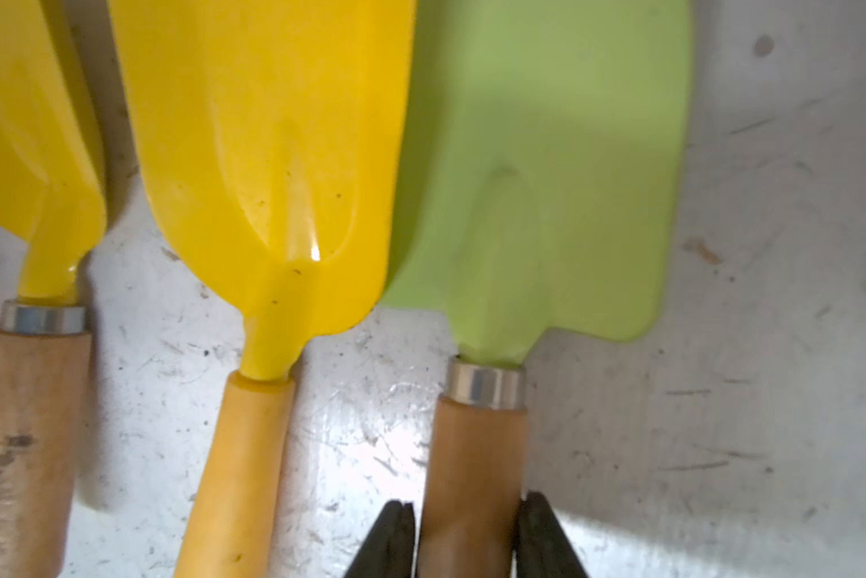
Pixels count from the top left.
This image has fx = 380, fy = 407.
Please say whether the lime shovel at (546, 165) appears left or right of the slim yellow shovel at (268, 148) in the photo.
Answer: right
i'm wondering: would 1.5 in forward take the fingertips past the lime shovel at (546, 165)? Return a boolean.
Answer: True
